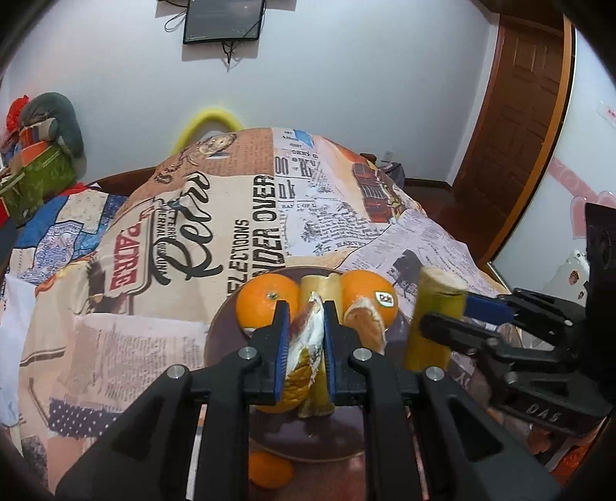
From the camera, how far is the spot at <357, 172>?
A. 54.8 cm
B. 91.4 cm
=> A
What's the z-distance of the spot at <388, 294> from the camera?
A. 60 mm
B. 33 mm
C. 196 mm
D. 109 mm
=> C
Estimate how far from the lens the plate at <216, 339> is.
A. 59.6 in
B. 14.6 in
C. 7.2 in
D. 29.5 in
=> C
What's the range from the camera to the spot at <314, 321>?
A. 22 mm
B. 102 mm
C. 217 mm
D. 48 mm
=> B
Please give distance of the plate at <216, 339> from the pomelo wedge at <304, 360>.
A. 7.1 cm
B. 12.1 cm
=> B
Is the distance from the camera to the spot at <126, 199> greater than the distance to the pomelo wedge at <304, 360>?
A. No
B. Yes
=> B
